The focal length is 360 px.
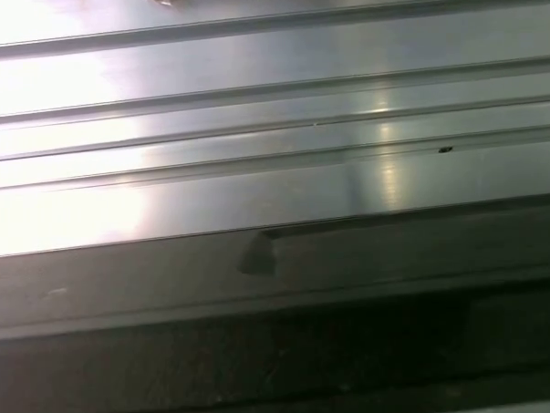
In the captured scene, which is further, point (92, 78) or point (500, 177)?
point (500, 177)

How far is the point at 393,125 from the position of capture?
8.76 inches

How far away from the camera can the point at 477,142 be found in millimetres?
228

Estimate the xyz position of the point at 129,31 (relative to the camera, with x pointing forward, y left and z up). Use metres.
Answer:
(0.205, 0.083, 0.100)

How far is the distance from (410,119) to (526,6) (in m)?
0.089

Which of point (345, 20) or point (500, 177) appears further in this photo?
point (500, 177)

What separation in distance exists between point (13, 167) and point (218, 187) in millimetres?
123

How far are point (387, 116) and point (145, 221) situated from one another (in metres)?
0.163

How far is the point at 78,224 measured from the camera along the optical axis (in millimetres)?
224

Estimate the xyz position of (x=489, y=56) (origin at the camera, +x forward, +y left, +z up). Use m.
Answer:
(0.211, -0.124, 0.087)

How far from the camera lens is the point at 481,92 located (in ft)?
0.720

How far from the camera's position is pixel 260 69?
0.683 feet

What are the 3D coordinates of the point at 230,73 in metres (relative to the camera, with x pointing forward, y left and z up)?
(0.208, 0.026, 0.076)

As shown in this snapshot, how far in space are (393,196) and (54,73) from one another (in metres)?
0.215

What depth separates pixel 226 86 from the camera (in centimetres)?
20.8

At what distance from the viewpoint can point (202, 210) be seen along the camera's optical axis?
228mm

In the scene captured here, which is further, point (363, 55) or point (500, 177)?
point (500, 177)

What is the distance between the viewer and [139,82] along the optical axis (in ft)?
0.674

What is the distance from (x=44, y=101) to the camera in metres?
0.204

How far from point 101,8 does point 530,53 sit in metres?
0.249

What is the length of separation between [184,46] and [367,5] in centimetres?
10.7
